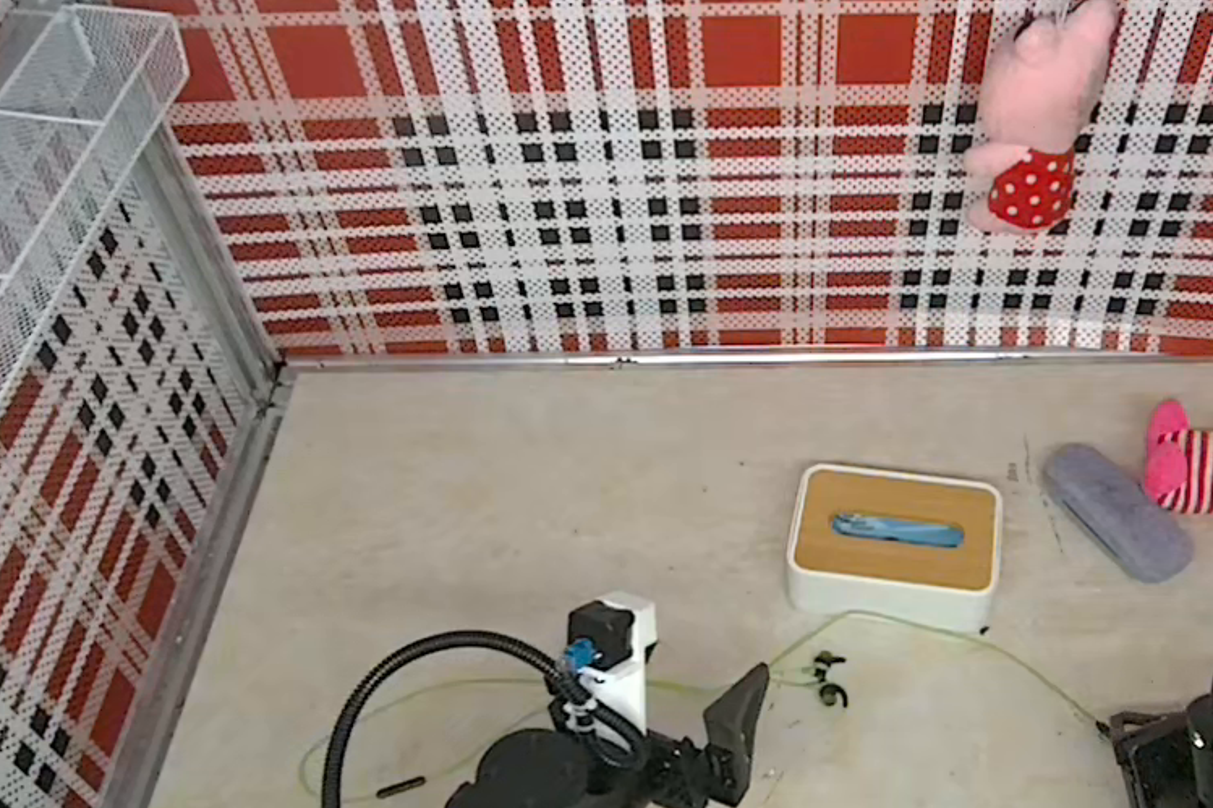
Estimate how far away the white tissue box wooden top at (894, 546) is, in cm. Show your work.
Physical size ≈ 18.6 cm
Opposite edges: (786, 530), (1001, 562)
Size in pixels = √((1001 − 786)² + (562 − 530)²) = 217 px
Focal length ≈ 1190 px
Depth = focal length × physical size / size in pixels = 1190 × 18.6 / 217 = 102.0 cm
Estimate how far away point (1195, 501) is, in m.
1.070
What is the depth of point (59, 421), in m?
0.937
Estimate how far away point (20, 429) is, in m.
0.893
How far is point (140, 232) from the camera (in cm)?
107.0
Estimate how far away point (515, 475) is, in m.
1.150
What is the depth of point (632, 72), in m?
1.027
